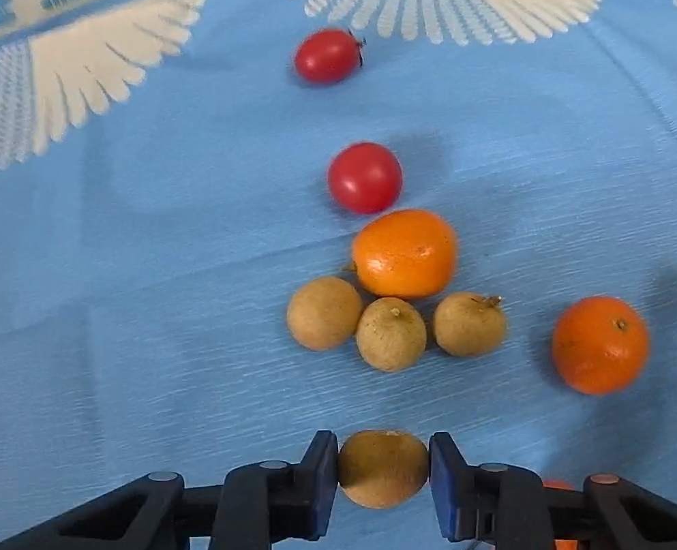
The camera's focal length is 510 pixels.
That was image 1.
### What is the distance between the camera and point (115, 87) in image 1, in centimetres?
25.8

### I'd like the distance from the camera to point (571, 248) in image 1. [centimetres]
19.8

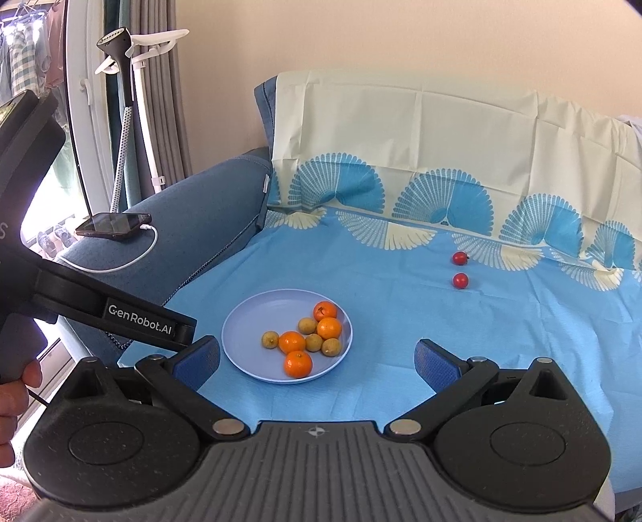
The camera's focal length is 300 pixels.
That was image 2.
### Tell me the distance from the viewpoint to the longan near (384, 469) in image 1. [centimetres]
12.5

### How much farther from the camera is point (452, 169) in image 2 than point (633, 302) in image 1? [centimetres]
47.3

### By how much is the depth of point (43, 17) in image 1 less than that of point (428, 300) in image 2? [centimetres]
23.3

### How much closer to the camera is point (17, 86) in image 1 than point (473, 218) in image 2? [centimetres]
42.4

